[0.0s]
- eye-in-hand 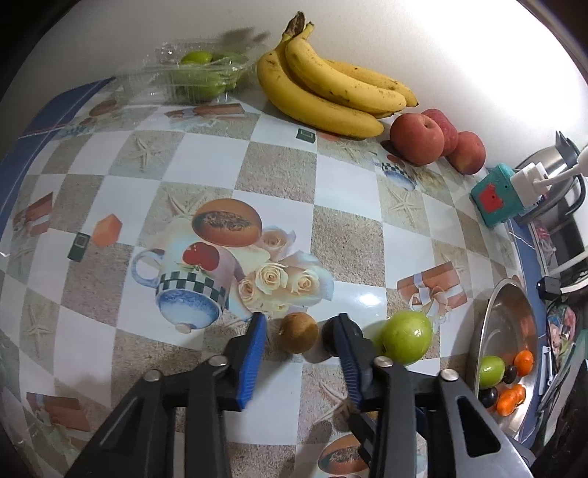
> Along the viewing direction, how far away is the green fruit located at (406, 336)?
12.8 centimetres.
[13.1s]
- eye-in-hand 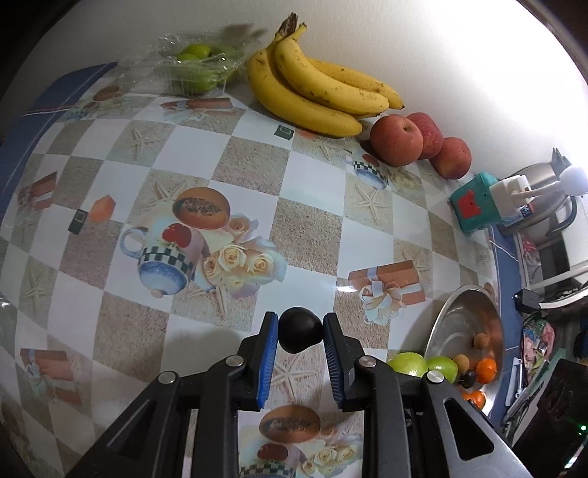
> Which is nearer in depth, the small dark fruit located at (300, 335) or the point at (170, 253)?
The small dark fruit located at (300, 335).
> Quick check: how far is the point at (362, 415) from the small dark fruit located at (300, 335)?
13.7 centimetres.
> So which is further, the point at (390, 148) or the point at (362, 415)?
The point at (390, 148).
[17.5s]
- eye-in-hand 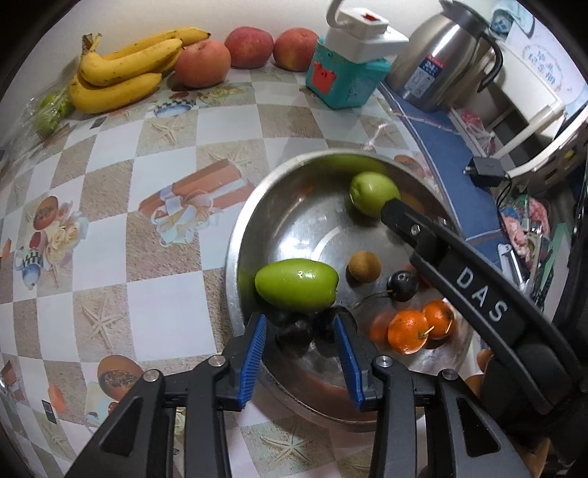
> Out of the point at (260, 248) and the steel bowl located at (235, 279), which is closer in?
The steel bowl located at (235, 279).
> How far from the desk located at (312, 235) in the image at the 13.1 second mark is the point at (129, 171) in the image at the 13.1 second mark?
19.7 centimetres.
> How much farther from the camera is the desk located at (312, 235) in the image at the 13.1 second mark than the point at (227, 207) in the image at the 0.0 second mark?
4.2 centimetres.
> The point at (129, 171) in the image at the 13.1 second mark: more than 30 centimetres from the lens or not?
No.
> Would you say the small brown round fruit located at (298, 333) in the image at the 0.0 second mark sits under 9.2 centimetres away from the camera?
No.
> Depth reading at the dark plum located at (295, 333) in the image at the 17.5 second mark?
14.5 centimetres.
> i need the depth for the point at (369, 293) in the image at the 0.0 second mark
17.0 centimetres.
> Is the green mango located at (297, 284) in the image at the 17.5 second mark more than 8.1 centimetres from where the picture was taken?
Yes.
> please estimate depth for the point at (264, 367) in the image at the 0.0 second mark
13.3 centimetres.
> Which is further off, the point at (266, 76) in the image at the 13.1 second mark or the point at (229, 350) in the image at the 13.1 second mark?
The point at (266, 76) in the image at the 13.1 second mark.
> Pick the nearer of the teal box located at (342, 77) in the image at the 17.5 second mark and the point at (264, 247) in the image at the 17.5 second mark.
The point at (264, 247) in the image at the 17.5 second mark.
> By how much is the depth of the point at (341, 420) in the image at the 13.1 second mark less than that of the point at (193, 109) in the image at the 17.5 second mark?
2.7 centimetres.
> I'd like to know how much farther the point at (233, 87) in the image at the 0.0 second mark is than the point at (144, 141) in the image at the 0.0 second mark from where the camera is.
4.6 centimetres.
